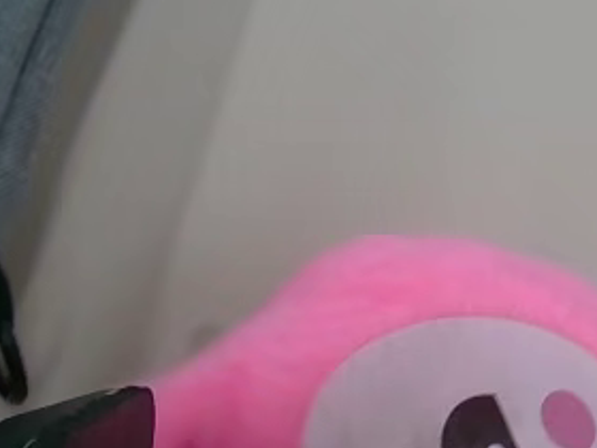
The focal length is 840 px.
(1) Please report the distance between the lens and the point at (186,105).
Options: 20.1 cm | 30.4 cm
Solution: 20.1 cm
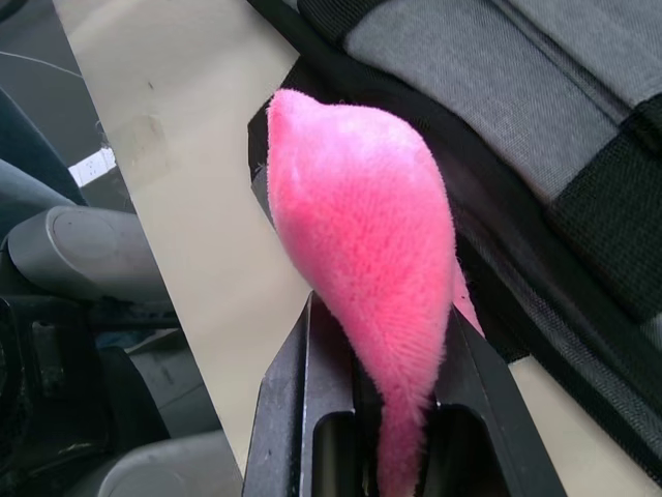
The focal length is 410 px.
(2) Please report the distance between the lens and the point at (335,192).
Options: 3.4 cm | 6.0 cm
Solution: 6.0 cm
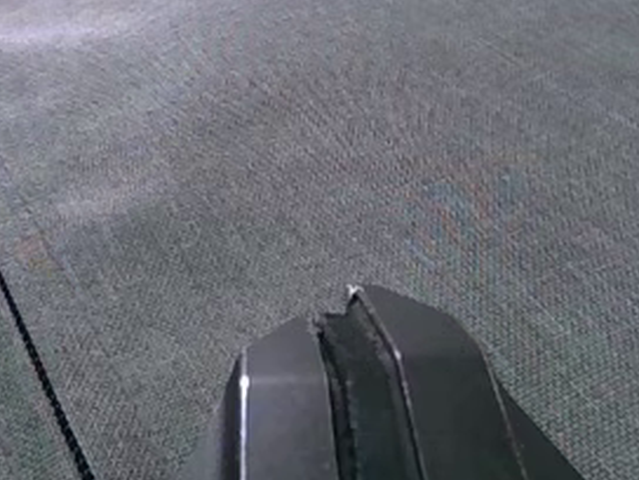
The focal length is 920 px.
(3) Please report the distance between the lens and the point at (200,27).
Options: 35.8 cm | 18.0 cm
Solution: 18.0 cm
